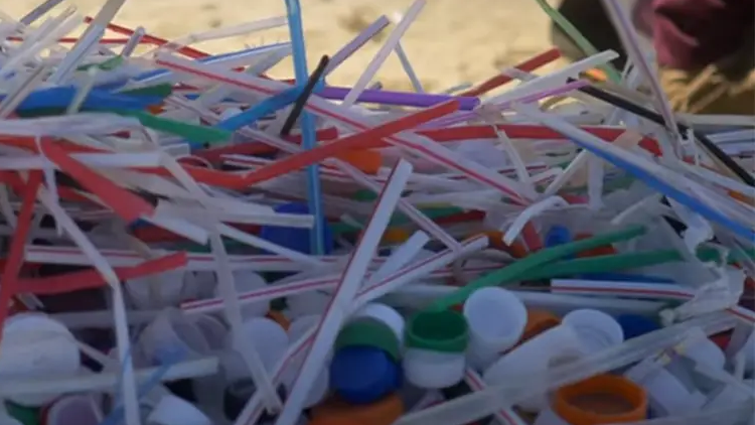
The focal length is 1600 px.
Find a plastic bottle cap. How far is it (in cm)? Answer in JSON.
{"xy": [600, 402], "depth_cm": 58.8}
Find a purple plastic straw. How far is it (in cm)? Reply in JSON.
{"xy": [399, 97], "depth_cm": 71.6}
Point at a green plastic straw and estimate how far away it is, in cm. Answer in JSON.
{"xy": [535, 264], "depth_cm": 64.2}
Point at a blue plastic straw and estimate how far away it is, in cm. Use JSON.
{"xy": [305, 117], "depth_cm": 67.5}
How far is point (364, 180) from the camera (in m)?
0.67
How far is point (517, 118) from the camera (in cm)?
72.0
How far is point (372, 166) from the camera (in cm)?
66.5
